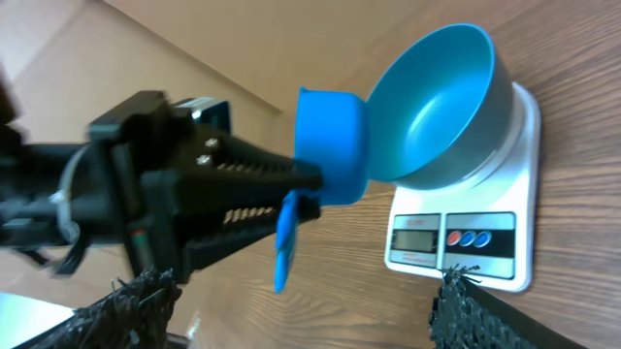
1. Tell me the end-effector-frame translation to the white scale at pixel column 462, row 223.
right by 14.5 cm / down by 9.5 cm / forward by 17.9 cm
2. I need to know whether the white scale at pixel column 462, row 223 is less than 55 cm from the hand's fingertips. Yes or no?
yes
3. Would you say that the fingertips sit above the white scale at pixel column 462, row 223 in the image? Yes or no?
no
